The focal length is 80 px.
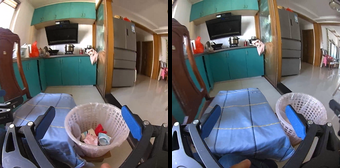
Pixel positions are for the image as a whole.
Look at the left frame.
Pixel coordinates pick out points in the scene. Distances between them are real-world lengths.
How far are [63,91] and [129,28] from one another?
2.29 m

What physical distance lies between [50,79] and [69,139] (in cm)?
181.6

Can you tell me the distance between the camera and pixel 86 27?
6.540 ft

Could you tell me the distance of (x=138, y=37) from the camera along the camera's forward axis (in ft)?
11.15

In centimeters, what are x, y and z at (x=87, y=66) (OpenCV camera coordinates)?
(9.1, -41.9, 184.7)

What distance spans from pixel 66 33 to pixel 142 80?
3275mm

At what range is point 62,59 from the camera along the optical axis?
1746 millimetres

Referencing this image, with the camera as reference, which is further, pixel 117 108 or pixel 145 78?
pixel 145 78

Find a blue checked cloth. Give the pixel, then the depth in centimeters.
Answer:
[60,115], 40.6 centimeters

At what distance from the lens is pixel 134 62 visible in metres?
1.72

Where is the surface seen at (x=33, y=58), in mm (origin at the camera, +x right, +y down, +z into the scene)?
(-920, -465, 1181)

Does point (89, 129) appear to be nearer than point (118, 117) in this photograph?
No

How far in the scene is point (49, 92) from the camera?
5.427 feet

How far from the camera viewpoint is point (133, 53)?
164.0cm

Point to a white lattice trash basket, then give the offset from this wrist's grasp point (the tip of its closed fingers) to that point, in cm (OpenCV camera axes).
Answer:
[96,129], offset (6.1, 22.9, 28.0)

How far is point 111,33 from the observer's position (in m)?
1.19

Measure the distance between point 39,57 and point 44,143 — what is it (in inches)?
62.33

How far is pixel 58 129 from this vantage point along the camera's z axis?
304mm
